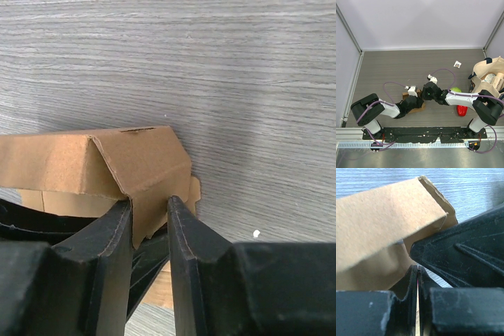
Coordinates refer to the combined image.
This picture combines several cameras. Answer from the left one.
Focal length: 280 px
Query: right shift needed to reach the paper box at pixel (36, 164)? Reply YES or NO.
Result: NO.
